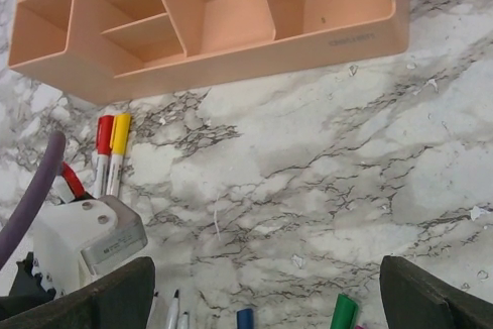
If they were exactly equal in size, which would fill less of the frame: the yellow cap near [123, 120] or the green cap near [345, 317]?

the yellow cap

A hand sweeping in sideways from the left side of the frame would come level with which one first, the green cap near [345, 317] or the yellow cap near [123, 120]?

the yellow cap

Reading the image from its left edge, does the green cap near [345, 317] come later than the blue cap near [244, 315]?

yes

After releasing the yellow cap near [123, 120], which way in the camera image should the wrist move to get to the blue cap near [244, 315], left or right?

right

